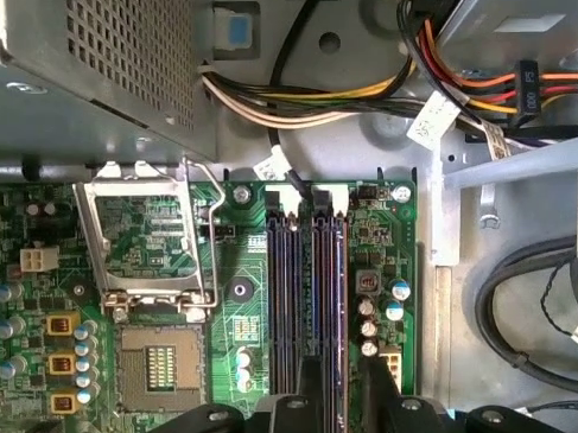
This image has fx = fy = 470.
<question>To move the square CPU socket toward the middle of the image, do I slide it right or left?</question>
<answer>right</answer>
<question>Suppose you stand behind the camera facing the same way. Which shoulder, left or right, is the square CPU socket closer to?</question>
<answer>left</answer>
